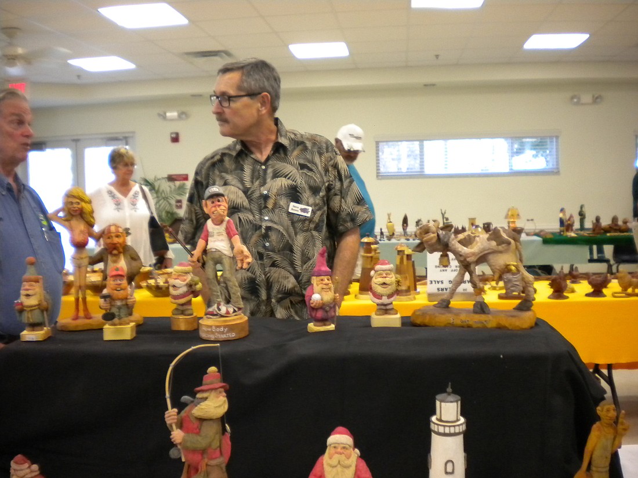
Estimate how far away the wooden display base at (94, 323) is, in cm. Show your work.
Edge pixels: (56, 326), (143, 317)
Actual size ≈ 25.0 cm
Apparent size = √((143 − 56)² + (326 − 317)²) = 87 px
Focal length ≈ 560 px
Depth = focal length × actual size / apparent size = 560 × 25.0 / 87 = 160.9 cm
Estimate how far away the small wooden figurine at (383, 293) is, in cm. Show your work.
Edge pixels: (384, 259), (386, 327)
Actual size ≈ 19.1 cm
Apparent size = √((386 − 384)² + (327 − 259)²) = 68 px
Depth = focal length × actual size / apparent size = 560 × 19.1 / 68 = 157.3 cm
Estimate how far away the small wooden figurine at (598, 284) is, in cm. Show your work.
Edge pixels: (587, 281), (610, 281)
Actual size ≈ 12.9 cm
Apparent size = 610 − 587 = 23 px
Depth = focal length × actual size / apparent size = 560 × 12.9 / 23 = 314.1 cm
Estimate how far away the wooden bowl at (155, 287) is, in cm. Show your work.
Edge pixels: (142, 286), (168, 286)
Actual size ≈ 15.1 cm
Apparent size = 168 − 142 = 26 px
Depth = focal length × actual size / apparent size = 560 × 15.1 / 26 = 325.2 cm
